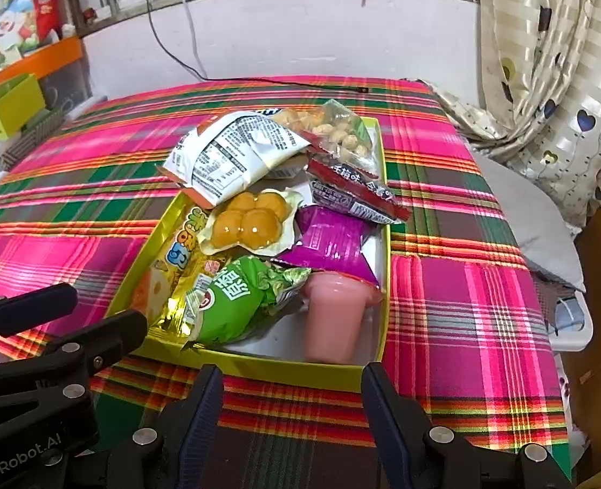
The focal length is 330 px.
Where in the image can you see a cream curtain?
[578,58]

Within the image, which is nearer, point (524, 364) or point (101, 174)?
point (524, 364)

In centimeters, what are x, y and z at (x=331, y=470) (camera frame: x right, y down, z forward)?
(1.5, 10.5, 12.9)

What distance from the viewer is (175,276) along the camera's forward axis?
0.19 m

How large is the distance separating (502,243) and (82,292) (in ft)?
1.12

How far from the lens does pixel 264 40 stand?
670mm

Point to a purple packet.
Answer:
(330, 242)

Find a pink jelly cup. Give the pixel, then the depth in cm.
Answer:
(335, 320), 15.8 cm

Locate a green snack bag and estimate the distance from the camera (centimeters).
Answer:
(233, 304), 15.3 centimeters

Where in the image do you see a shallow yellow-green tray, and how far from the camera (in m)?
(292, 368), 0.153 m

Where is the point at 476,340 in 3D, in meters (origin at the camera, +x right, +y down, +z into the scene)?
(0.108, 0.055, 0.176)

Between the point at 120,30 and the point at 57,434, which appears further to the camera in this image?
the point at 120,30

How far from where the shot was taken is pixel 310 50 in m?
0.67

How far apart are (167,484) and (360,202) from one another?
186 mm

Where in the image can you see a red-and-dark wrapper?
(351, 188)

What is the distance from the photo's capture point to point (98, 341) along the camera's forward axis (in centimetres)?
11.2

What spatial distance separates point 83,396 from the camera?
0.07 m

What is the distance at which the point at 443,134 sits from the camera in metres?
0.39

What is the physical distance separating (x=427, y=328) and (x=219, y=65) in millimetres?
783

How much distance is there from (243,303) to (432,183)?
0.754ft

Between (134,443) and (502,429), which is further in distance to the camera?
(502,429)

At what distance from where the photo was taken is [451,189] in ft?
0.96

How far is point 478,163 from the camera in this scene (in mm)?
635
